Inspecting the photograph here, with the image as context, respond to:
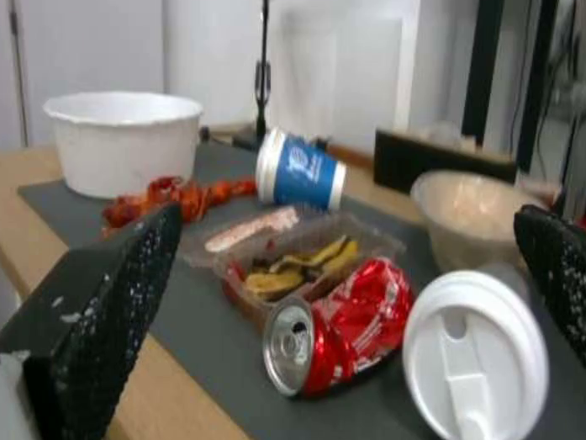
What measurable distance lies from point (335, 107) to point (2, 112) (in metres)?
0.893

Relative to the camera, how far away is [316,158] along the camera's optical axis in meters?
0.584

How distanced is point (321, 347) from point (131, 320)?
20.5 centimetres

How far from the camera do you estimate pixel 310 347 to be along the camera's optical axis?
0.287 m

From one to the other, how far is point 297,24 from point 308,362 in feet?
2.663

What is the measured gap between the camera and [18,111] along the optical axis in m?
1.122

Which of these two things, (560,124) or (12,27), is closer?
(12,27)

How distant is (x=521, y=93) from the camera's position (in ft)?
4.298

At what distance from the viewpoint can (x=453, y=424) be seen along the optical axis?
256 mm

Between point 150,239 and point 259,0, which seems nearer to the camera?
point 150,239

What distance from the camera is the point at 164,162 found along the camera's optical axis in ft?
1.954

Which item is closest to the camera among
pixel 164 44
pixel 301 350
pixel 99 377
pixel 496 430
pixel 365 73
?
pixel 99 377

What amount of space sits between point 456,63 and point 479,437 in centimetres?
80.5

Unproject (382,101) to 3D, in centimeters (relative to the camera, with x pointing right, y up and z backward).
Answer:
(17.7, 17.7, -79.4)

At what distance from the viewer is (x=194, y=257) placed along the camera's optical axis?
443 millimetres

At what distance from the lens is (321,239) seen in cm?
48.8

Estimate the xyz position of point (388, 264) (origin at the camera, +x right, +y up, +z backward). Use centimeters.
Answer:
(8.5, -3.0, -36.2)

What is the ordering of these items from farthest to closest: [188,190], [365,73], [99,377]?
[365,73] > [188,190] > [99,377]

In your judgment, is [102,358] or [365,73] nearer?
[102,358]

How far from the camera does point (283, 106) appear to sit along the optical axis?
1.050 m

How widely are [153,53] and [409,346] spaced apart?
4.121 ft

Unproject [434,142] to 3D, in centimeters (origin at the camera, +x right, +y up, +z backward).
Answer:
(23.5, 9.7, -66.4)

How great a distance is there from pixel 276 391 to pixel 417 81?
0.653 metres
